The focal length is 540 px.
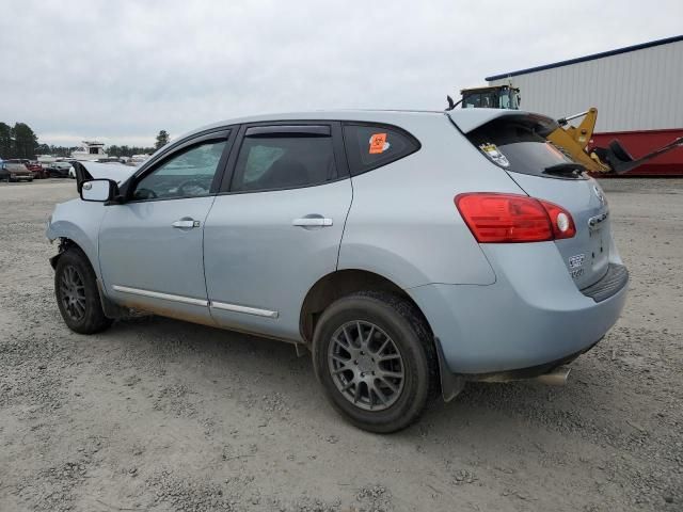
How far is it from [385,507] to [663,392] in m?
2.02

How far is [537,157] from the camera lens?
9.52 feet

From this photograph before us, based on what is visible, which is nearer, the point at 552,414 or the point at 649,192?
the point at 552,414

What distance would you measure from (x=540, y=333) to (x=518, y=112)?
4.16ft

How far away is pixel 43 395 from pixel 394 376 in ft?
7.46

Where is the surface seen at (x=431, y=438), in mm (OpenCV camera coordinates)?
(475, 965, 2857)

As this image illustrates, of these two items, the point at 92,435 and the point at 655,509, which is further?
the point at 92,435

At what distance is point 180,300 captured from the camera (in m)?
3.67

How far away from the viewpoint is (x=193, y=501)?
2377 mm

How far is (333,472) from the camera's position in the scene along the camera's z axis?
2580 millimetres

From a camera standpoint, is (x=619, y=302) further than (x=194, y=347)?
No

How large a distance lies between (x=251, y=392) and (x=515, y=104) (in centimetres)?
1813

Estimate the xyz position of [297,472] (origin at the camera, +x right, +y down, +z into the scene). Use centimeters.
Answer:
(-21, 103, 259)

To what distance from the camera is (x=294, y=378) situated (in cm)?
365

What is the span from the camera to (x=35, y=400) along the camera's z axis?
3.35 m

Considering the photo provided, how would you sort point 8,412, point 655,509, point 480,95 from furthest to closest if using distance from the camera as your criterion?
point 480,95 → point 8,412 → point 655,509

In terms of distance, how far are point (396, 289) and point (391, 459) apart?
0.84m

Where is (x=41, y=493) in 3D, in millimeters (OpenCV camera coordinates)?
(-1353, 1070, 2441)

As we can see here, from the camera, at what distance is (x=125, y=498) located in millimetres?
2400

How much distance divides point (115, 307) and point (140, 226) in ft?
2.92

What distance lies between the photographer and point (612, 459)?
2.61 meters

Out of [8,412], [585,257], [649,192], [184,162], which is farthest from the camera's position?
[649,192]

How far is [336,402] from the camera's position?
2.99 metres
